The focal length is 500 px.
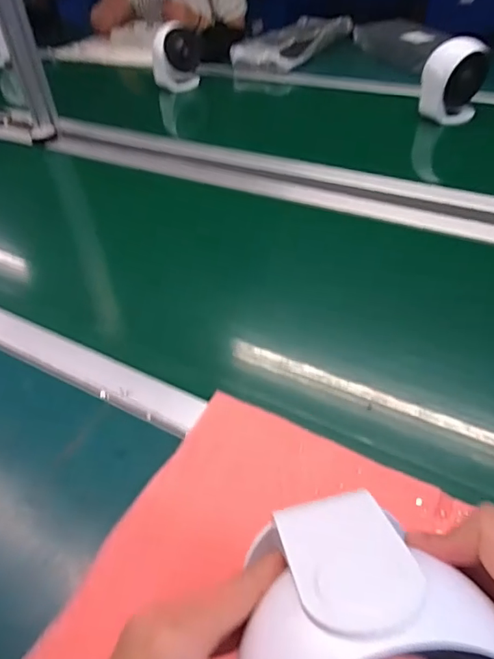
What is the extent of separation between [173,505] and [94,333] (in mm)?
1031

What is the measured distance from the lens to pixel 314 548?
0.210 meters

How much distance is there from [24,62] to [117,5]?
2.905 ft

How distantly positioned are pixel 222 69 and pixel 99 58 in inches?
20.08

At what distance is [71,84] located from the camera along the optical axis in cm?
161.4

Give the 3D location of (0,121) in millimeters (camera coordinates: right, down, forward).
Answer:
(-585, -493, 1198)

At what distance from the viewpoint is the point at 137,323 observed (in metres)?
1.299

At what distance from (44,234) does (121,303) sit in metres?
0.269

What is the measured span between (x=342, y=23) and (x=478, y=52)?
2.141 ft

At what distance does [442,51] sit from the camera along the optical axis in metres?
0.942

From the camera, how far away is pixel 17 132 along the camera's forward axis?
1.124 m

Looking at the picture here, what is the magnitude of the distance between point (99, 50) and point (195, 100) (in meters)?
0.539

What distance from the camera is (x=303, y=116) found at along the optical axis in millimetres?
1493

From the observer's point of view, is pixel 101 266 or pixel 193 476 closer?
pixel 193 476

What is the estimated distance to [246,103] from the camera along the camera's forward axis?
1.494 metres

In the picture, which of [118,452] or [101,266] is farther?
[101,266]

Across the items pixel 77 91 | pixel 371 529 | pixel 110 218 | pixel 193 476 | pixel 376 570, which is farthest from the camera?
pixel 77 91

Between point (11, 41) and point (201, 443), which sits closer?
point (201, 443)

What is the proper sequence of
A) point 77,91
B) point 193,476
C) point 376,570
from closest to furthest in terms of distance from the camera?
1. point 376,570
2. point 193,476
3. point 77,91

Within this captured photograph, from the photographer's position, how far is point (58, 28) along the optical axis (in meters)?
1.899

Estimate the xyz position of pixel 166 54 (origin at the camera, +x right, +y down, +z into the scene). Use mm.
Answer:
(-191, -654, 1201)

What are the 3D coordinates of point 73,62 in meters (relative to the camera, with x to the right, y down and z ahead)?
(-0.546, -0.840, 1.588)

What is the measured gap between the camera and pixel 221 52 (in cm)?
141.8
